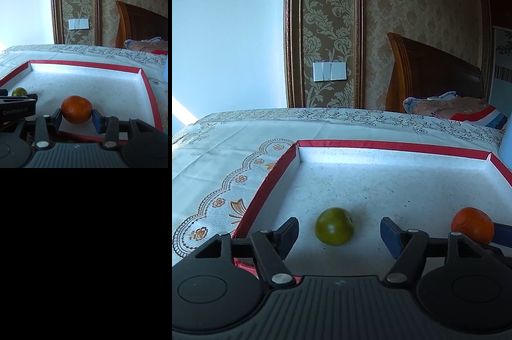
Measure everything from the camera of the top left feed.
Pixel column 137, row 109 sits eight inches from the camera.
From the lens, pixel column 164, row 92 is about nine inches away.
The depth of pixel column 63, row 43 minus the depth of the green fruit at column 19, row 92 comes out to twenty-eight inches.
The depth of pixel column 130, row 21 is thirty-nine inches.
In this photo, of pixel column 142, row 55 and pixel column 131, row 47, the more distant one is pixel column 131, row 47.
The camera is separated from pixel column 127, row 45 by forty inches.
